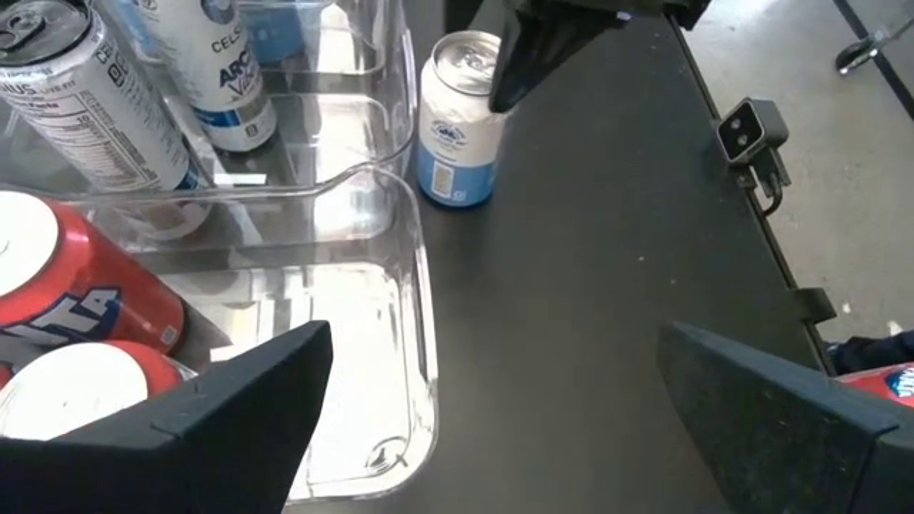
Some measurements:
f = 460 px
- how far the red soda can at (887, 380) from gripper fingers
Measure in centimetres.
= 25.7
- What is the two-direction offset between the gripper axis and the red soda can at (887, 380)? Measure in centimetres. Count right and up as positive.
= 21.5, -8.6
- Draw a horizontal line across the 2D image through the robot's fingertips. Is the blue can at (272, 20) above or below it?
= above
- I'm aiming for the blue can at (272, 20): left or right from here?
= left
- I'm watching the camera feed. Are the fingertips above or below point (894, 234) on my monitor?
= below
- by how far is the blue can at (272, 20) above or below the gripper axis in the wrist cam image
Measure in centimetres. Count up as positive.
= 11.3
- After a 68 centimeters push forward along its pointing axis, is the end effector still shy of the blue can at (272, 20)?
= no
